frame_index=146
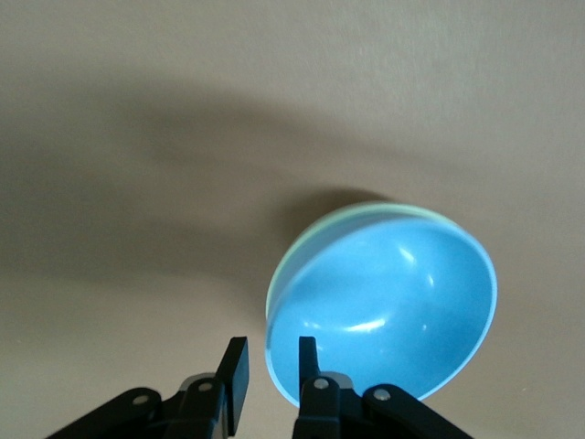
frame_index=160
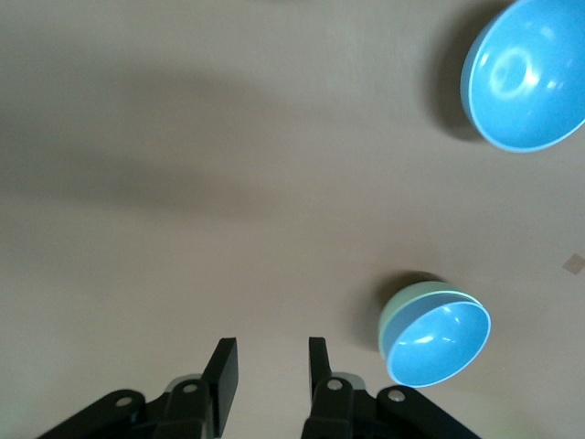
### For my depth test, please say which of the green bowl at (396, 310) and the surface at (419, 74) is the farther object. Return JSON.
{"value": "green bowl at (396, 310)"}

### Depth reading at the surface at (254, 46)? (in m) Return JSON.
{"value_m": 0.328}

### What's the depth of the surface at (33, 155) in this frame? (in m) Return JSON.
{"value_m": 0.352}

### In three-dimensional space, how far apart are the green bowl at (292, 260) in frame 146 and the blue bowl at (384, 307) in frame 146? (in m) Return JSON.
{"value_m": 0.087}

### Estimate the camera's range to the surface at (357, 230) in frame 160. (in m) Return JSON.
{"value_m": 0.420}

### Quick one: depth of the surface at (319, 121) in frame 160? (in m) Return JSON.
{"value_m": 0.362}

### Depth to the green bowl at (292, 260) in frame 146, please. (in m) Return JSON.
{"value_m": 0.209}

